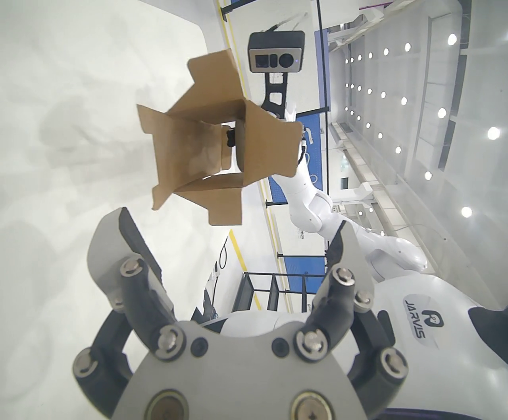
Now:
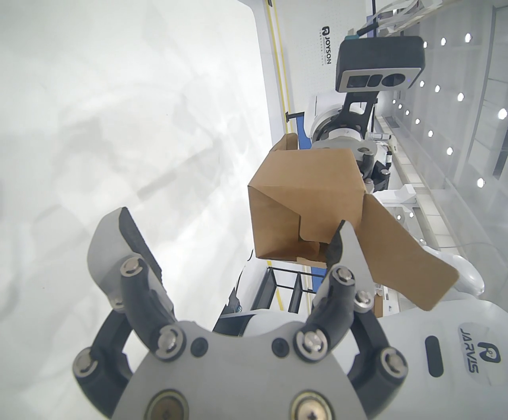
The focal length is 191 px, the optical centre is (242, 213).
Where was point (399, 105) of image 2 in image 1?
[351, 112]
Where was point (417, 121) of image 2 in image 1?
[368, 125]
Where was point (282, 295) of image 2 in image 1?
[260, 298]
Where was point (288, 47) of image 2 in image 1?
[246, 59]
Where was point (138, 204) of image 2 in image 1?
[91, 212]
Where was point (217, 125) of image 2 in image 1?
hidden
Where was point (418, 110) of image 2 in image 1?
[368, 115]
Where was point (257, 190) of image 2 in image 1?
moved
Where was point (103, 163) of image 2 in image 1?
[52, 173]
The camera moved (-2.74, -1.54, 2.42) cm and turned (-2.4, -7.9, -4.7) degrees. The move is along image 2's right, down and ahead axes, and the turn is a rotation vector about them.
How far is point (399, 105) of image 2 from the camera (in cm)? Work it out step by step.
Match in image 1: (351, 112)
Lens distortion: too large to triangulate
Estimated depth ~ 555.8 cm
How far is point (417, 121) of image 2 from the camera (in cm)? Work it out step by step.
Match in image 1: (368, 125)
Lens distortion: too large to triangulate
Estimated depth ~ 503.6 cm
